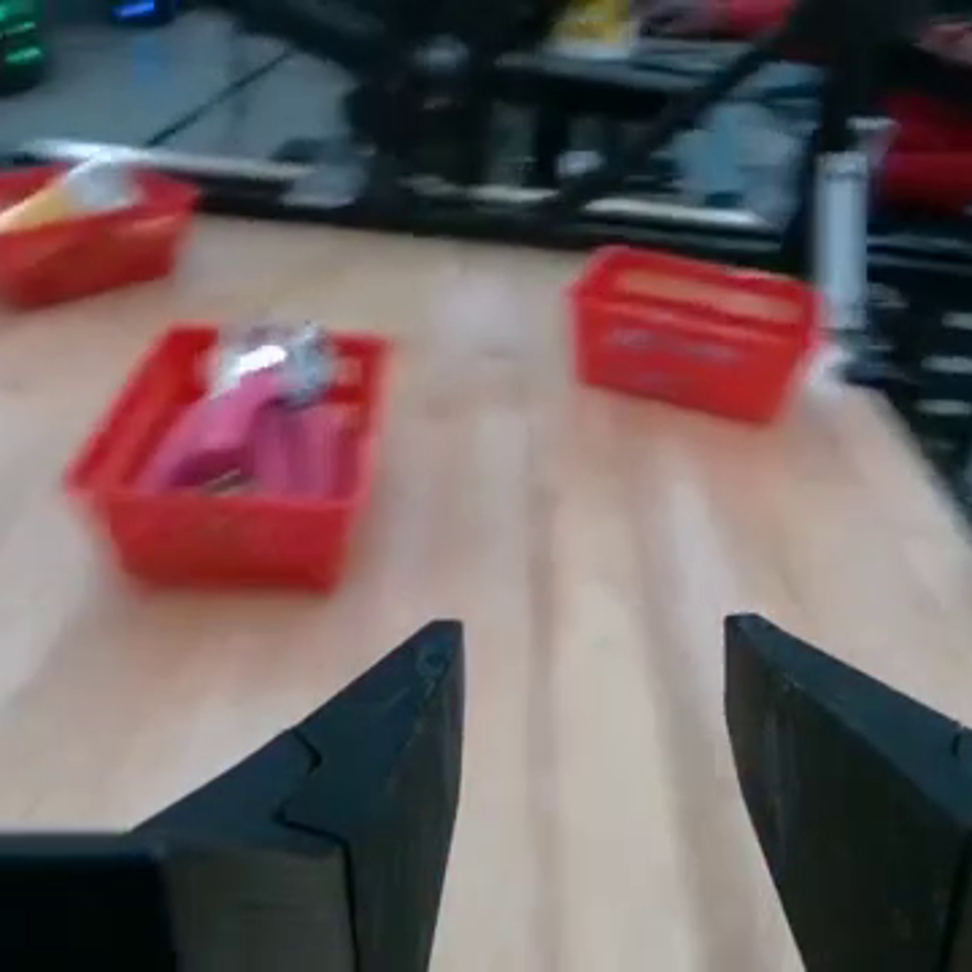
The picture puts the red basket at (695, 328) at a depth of 52.4 centimeters.
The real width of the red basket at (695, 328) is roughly 14.3 centimeters.
